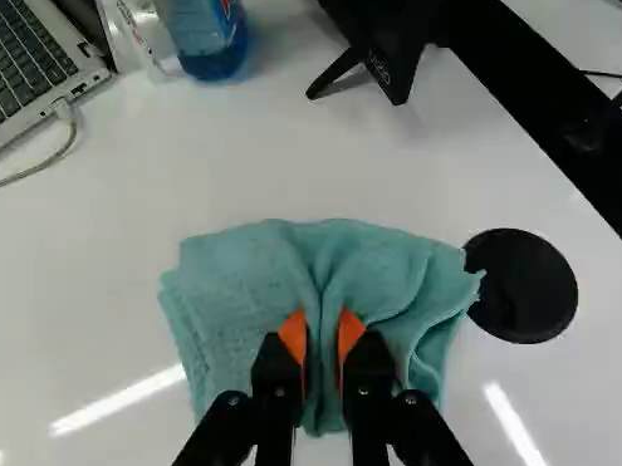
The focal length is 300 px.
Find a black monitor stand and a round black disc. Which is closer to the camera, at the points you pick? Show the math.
Black monitor stand: pixel (391, 34), depth ~ 19.9 cm
Round black disc: pixel (522, 287), depth ~ 22.1 cm
Comparison: 19.9 < 22.1
Closer to the camera: black monitor stand
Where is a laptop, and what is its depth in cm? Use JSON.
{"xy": [13, 52], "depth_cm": 31.2}
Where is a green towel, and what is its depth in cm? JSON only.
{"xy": [239, 287], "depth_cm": 20.4}
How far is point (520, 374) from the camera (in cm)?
20.2
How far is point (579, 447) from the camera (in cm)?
18.6
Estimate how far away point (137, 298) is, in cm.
23.2
